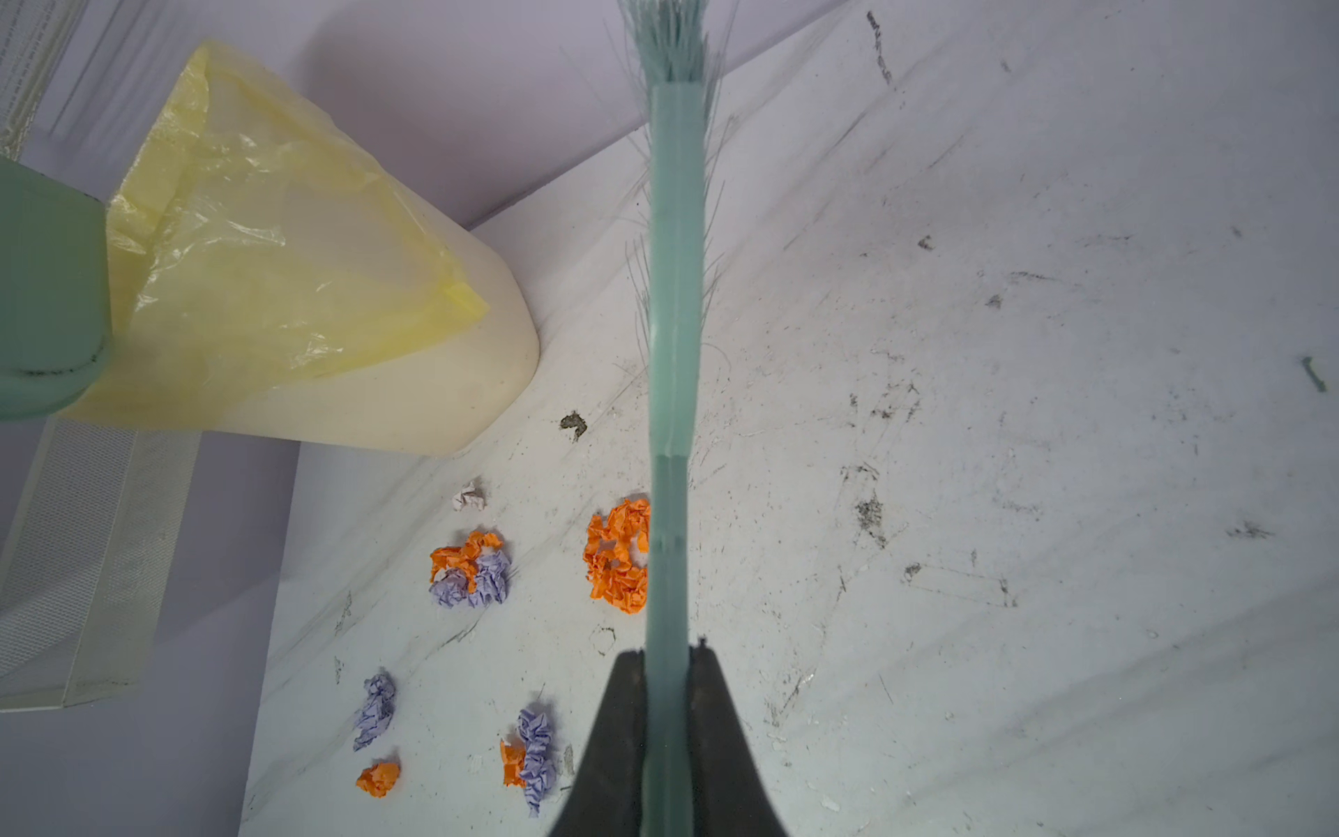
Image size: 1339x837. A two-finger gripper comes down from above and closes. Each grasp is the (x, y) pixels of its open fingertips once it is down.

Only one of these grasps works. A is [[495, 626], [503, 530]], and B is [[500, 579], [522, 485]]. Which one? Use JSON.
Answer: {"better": "A", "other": "finger_hits_object"}

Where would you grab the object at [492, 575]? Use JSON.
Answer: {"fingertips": [[483, 618], [501, 541]]}

